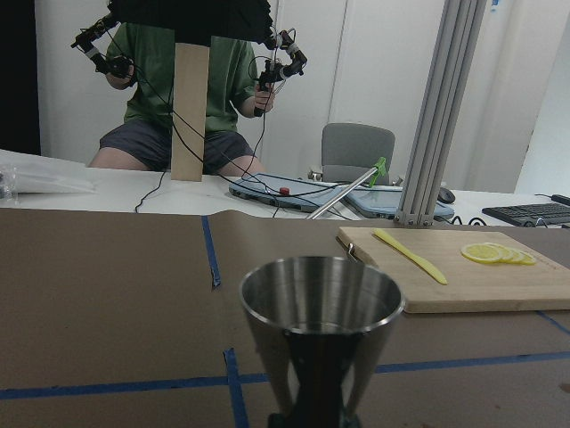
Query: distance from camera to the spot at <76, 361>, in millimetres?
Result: about 341 millimetres
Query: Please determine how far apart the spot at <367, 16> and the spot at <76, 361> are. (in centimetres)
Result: about 268.7 centimetres
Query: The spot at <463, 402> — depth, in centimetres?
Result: about 35.2 centimetres
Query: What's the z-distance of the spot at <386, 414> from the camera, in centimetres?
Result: about 32.9 centimetres
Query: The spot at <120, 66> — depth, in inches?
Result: about 58.5 inches
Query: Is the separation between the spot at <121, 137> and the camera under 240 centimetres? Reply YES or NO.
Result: YES
